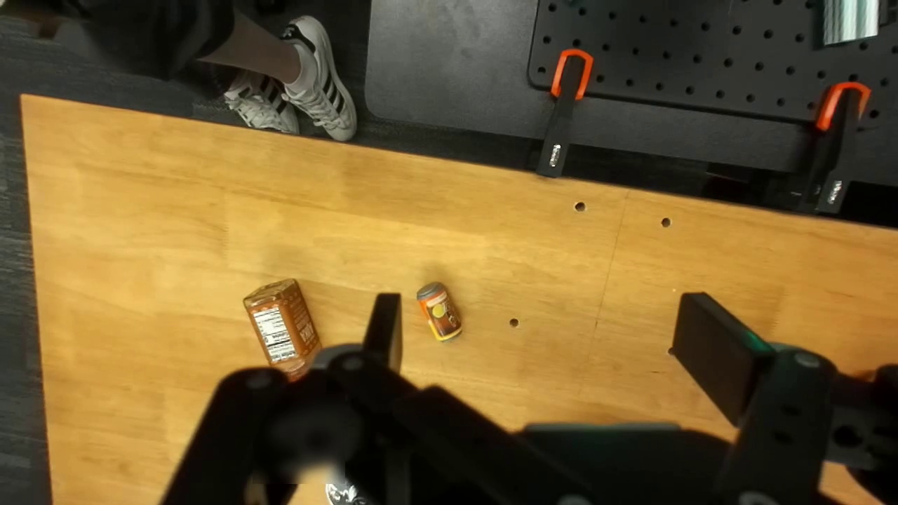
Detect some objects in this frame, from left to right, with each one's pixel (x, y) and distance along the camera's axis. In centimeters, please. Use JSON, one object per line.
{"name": "brown plastic bottle", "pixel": [278, 312], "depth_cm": 49.6}
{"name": "small orange can", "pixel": [444, 320], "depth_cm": 49.8}
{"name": "black orange clamp", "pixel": [573, 71], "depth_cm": 44.2}
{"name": "black perforated metal board", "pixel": [766, 58], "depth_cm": 43.5}
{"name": "black orange clamp", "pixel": [831, 171], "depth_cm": 44.0}

